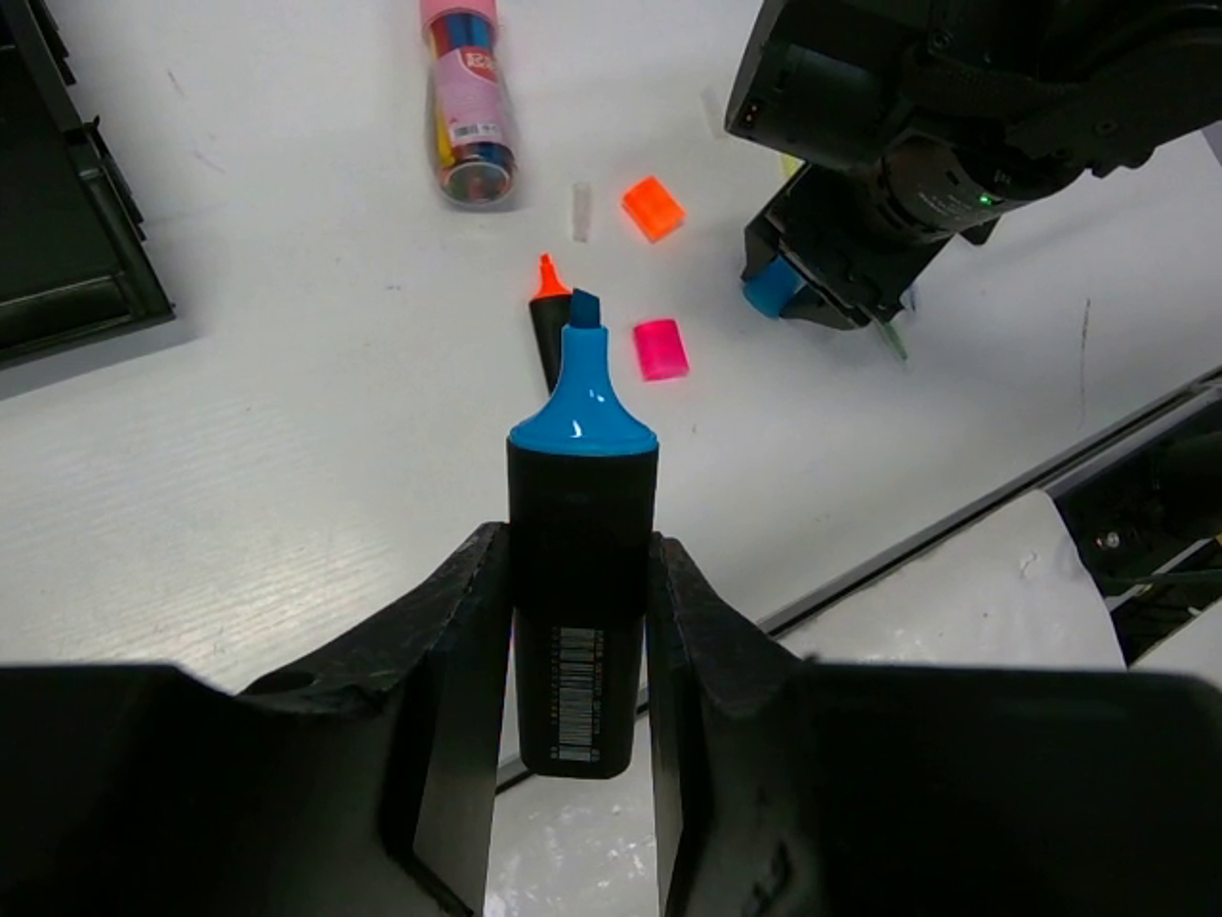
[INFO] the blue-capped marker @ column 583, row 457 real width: 3 cm
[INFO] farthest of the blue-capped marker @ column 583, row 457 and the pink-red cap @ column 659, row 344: The pink-red cap
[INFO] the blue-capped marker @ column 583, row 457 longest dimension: 10 cm
